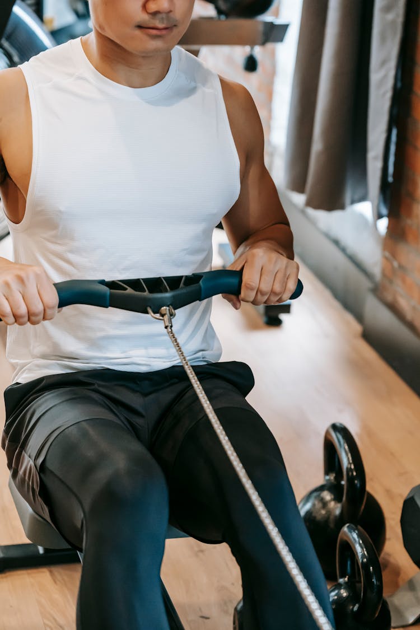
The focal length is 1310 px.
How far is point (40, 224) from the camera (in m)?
1.914
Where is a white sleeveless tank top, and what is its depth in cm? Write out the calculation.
Position in the image: (122, 205)
Edges: (102, 367), (177, 46)
Span in pixels = √((177 - 102)² + (367 - 46)²) = 330 px
Physical span ≈ 48.6 cm
Depth = focal length × physical span / span in pixels = 1310 × 48.6 / 330 = 192.9 cm
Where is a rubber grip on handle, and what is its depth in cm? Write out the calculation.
Position in the image: (231, 284)
Edges: (200, 283), (302, 289)
Span in pixels = √((302 - 200)² + (289 - 283)²) = 102 px
Physical span ≈ 14.5 cm
Depth = focal length × physical span / span in pixels = 1310 × 14.5 / 102 = 186.2 cm
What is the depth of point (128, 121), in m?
1.930
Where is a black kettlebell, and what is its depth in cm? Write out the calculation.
Position in the image: (340, 499)
Edges: (335, 578), (343, 424)
Span in pixels = √((343 - 335)² + (578 - 424)²) = 154 px
Physical span ≈ 27.7 cm
Depth = focal length × physical span / span in pixels = 1310 × 27.7 / 154 = 235.6 cm
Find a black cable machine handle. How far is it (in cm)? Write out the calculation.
Position in the image: (152, 290)
Edges: (60, 295), (302, 284)
Span in pixels = √((302 - 60)² + (295 - 284)²) = 242 px
Physical span ≈ 33.3 cm
Depth = focal length × physical span / span in pixels = 1310 × 33.3 / 242 = 180.3 cm
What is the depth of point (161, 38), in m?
1.848
